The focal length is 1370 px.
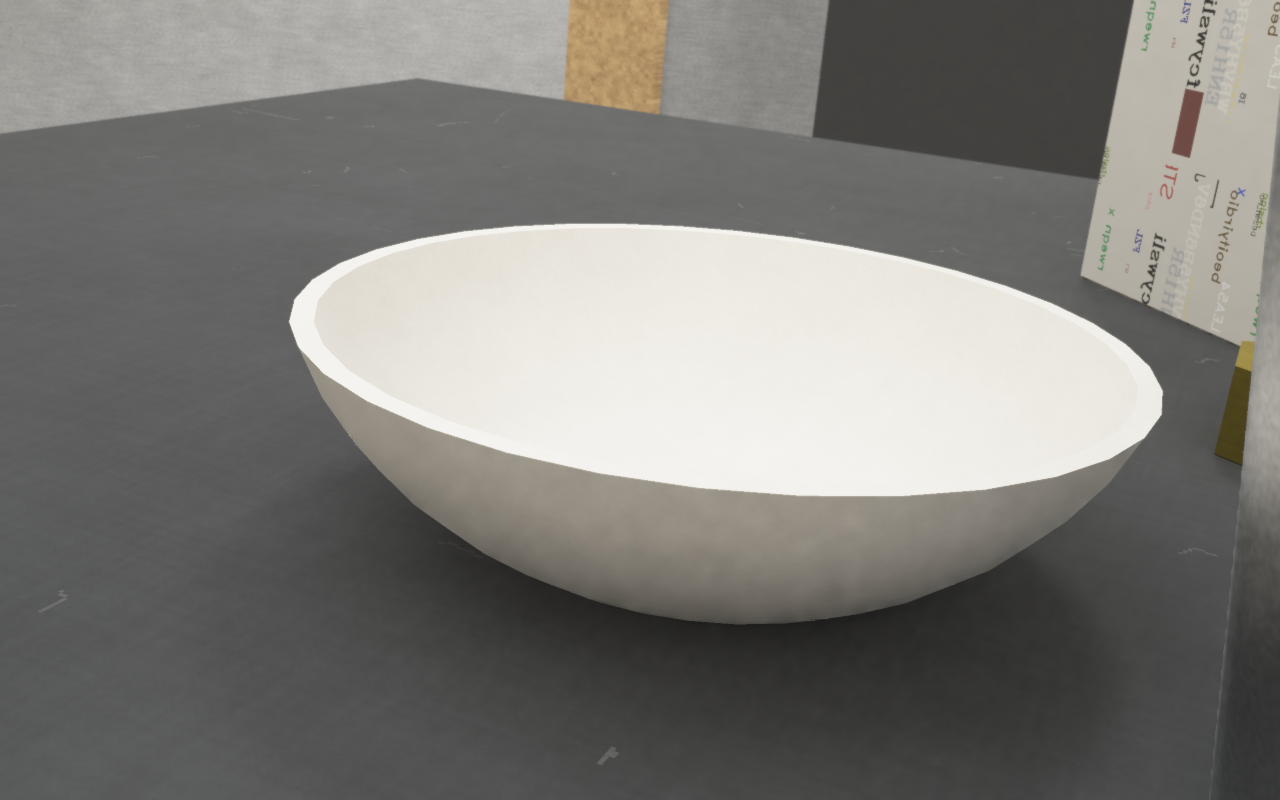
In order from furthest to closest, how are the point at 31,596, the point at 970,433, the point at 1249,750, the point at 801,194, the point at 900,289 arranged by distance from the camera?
1. the point at 801,194
2. the point at 900,289
3. the point at 970,433
4. the point at 31,596
5. the point at 1249,750

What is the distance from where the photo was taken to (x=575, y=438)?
21.9 cm

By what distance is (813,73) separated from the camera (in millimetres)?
2596

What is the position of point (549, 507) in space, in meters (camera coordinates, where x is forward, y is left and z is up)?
(0.143, 0.009, -0.011)

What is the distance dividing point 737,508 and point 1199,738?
0.065 metres

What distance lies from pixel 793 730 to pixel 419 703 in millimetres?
42

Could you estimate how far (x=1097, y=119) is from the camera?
1376 mm

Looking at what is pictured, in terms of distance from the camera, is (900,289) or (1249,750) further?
(900,289)

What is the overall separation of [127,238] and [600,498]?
228mm

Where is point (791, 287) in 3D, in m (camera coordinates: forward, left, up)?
(0.238, -0.026, 0.020)

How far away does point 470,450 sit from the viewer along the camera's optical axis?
14.3cm

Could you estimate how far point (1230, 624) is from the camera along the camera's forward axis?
123 mm

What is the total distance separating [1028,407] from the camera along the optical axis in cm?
20.4

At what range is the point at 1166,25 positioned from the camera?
0.332 meters

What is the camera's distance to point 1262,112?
0.305m

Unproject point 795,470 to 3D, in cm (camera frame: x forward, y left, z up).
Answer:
(21.4, -2.4, -1.1)

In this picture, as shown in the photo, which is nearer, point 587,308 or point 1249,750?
point 1249,750

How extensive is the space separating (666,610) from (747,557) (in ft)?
0.066

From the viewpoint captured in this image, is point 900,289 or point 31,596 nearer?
point 31,596

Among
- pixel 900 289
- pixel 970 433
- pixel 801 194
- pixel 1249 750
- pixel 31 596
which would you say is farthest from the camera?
pixel 801 194

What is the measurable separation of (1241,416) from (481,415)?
0.133m

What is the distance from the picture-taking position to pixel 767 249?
0.240 metres

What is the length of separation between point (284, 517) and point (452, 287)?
0.158 feet
